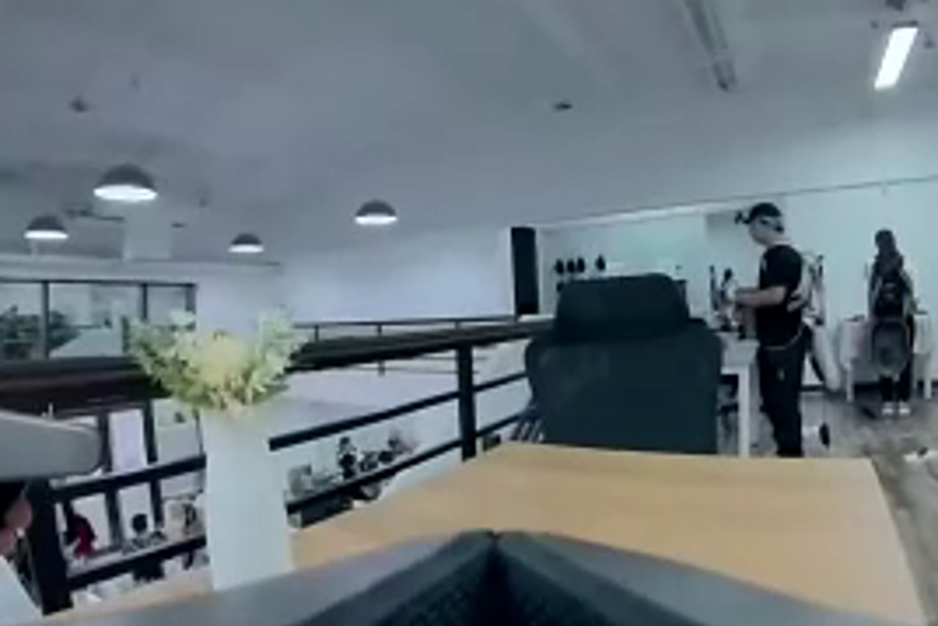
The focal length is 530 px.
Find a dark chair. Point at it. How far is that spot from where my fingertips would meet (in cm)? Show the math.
Where the fingertips would meet: at (476, 516), depth ≈ 10.7 cm
Dark chair: at (624, 372), depth ≈ 129.7 cm
Ahead = object depth − fingertip depth = 129.7 − 10.7 = 119.0 cm
Right of the fingertips ≈ 29.9 cm
Down from the fingertips ≈ 20.9 cm
Distance = √(ahead² + right² + down²) = √(119.0² + 29.9² + 20.9²) = 124.5 cm
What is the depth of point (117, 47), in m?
3.652
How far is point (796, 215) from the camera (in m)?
4.936
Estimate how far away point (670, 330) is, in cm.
131.2
